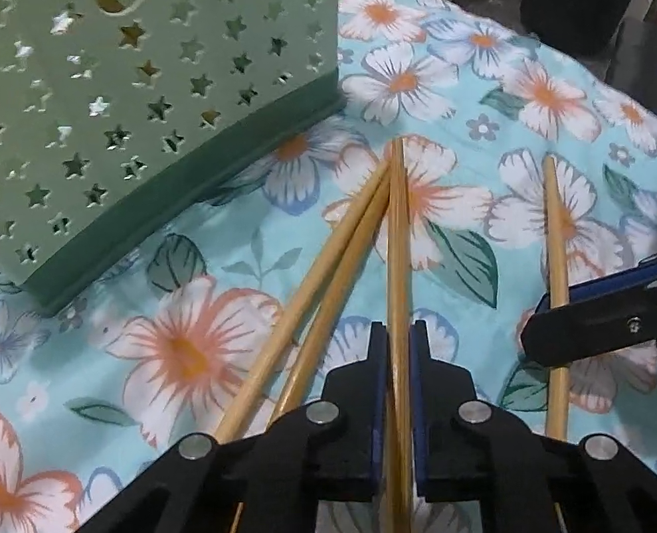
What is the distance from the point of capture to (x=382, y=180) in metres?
0.169

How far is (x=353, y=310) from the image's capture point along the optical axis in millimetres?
144

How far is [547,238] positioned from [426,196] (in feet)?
0.180

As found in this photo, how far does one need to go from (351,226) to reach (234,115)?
6.8cm

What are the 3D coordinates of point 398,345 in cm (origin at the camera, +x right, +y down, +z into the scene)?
(2.2, 2.6, 12.9)

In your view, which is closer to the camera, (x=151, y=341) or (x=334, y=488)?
(x=334, y=488)

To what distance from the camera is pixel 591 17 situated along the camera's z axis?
89.6 cm

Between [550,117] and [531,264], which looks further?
[550,117]

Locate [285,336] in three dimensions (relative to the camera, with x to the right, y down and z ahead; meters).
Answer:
(-0.014, 0.023, 0.135)

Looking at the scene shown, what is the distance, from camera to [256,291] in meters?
0.145

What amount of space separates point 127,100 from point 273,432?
115mm

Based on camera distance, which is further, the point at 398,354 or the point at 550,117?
the point at 550,117

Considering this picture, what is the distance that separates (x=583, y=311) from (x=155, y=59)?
0.160 m

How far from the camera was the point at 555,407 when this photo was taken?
4.58 inches

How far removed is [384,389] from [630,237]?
14.6cm

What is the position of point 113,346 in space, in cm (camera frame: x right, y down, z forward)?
(-7.7, 2.9, 12.9)

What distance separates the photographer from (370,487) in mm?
68

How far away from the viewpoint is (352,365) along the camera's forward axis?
0.332 ft

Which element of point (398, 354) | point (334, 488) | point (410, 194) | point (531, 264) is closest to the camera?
point (334, 488)

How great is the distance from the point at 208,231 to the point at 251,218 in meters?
0.018

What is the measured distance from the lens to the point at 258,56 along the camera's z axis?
0.481 ft

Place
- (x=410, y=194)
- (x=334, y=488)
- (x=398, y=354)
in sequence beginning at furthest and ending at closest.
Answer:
1. (x=410, y=194)
2. (x=398, y=354)
3. (x=334, y=488)

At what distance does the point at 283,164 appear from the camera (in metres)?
0.175
